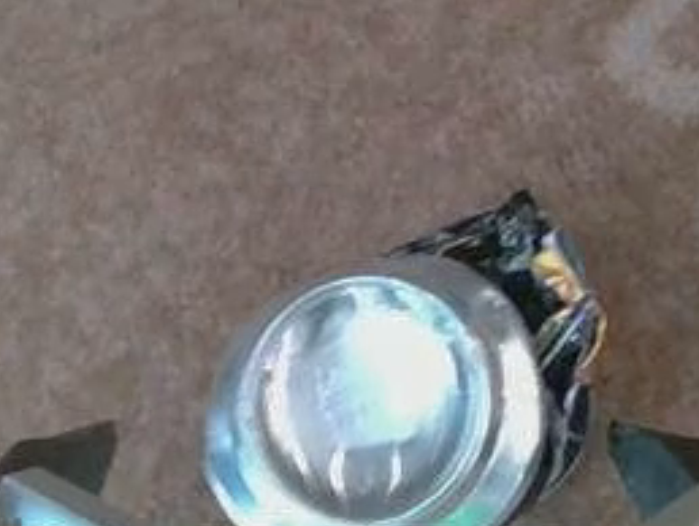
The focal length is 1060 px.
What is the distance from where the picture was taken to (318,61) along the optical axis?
27.0 centimetres

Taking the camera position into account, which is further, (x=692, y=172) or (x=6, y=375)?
(x=6, y=375)

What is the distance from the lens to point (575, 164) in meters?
0.245

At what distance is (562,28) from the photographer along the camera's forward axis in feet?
0.833

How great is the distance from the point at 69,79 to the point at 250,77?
5.5cm

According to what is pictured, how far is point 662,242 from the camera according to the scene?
23.5 centimetres

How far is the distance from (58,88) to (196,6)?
45 mm

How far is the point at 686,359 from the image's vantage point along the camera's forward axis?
229mm

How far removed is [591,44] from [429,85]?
0.130ft

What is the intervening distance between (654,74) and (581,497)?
97 mm

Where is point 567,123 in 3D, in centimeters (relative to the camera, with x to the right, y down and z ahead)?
(5.1, -3.3, 24.8)

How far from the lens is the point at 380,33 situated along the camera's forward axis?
0.876 ft

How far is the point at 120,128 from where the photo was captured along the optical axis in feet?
0.924

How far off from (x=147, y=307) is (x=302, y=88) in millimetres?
68

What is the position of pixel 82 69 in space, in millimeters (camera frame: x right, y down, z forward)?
(-74, -54, 290)

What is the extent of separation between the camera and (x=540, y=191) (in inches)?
9.68

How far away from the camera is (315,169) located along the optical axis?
0.263 meters

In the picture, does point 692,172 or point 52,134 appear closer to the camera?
point 692,172

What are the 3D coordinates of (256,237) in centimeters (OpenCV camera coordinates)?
(-2.3, -0.7, 26.3)

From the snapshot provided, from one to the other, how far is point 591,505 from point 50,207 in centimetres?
15.6
